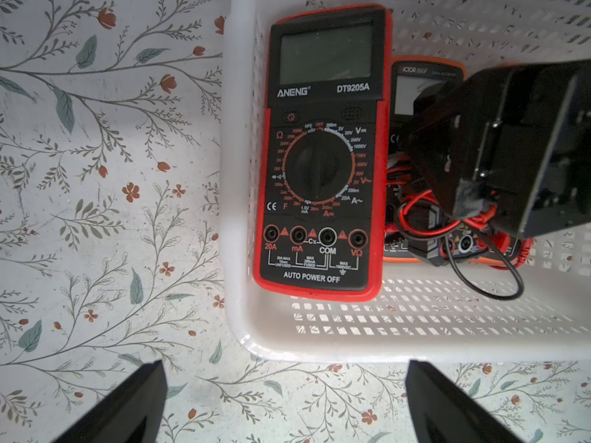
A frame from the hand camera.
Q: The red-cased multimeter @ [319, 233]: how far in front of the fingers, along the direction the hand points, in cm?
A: 8.5 cm
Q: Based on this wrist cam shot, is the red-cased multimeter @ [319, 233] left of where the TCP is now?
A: No
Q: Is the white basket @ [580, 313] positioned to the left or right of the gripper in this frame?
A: Right
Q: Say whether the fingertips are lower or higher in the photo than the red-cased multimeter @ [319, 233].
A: Lower
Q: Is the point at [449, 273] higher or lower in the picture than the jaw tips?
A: Higher
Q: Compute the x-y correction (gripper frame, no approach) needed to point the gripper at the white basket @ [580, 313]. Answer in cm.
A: 28.3 cm right, 8.9 cm down
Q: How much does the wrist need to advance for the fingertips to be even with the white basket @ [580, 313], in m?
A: 0.121 m
